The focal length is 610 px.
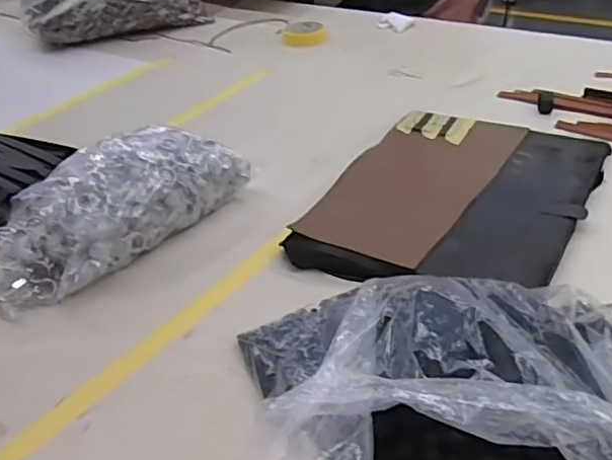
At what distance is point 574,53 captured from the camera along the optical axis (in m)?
1.05

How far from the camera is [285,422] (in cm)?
39.0

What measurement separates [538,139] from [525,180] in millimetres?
145

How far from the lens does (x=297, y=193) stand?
2.531ft

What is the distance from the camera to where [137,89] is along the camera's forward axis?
1.01 meters

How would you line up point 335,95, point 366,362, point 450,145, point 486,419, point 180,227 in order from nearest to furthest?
point 486,419, point 366,362, point 180,227, point 450,145, point 335,95

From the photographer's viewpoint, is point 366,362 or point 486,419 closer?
point 486,419

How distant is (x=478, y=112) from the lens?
0.93m

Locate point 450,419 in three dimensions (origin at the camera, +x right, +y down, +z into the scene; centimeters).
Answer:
(8.4, 11.0, 35.7)

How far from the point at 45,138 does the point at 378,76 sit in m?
0.56

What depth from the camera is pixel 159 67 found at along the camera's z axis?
3.632 feet

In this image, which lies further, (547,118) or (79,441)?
(547,118)

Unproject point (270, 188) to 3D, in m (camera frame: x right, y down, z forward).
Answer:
(-0.044, -0.052, 0.759)

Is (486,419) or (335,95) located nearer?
(486,419)

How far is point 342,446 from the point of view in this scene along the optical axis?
1.232 feet

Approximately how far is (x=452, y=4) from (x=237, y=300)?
1.36m

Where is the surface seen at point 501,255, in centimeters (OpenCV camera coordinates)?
(18.9, 2.5, 58.7)

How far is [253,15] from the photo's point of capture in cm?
132.4

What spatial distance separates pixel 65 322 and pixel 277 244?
0.734 ft

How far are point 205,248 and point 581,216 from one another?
1.355 ft

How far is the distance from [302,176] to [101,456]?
43.7cm

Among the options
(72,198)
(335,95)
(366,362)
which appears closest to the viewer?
(366,362)

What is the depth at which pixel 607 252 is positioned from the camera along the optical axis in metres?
0.61
